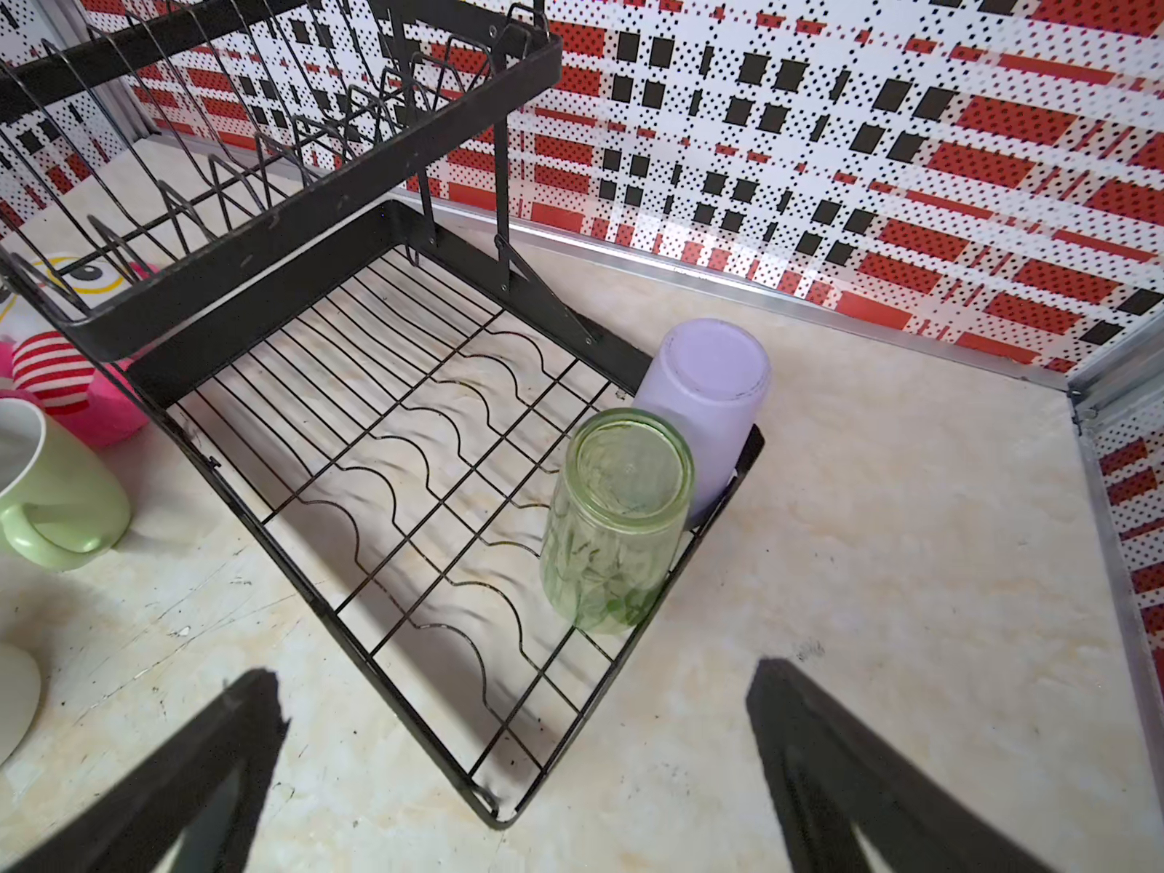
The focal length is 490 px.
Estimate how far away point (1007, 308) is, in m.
0.47
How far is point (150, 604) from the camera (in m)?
0.36
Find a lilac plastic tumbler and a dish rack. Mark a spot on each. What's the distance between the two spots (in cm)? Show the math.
Lilac plastic tumbler: pixel (707, 374), depth: about 27.4 cm
Dish rack: pixel (363, 368), depth: about 45.2 cm
Gap across the image: about 24.8 cm
Depth gap = 45.2 - 27.4 = 17.8 cm
Distance = sqrt(gap across the image^2 + depth gap^2) = sqrt(24.8^2 + 17.8^2) = 30.5 cm
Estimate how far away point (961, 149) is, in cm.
39.9
